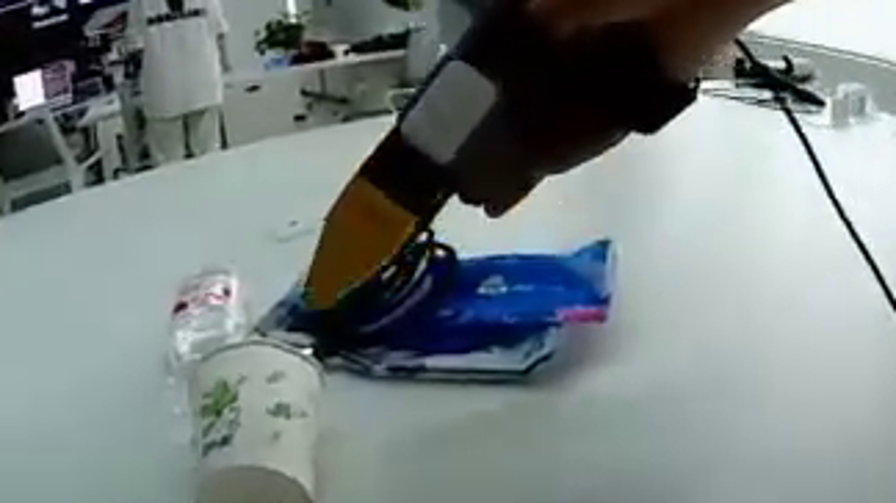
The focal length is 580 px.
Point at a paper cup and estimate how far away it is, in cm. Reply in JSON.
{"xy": [253, 443], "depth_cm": 23.9}
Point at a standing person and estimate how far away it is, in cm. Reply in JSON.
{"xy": [178, 56], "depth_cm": 239.2}
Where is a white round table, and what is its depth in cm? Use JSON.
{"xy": [604, 498], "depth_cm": 25.7}
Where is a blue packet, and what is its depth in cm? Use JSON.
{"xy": [507, 299], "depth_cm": 38.2}
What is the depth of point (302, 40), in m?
3.521
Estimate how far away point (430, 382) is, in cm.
35.3
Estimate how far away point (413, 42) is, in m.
3.262
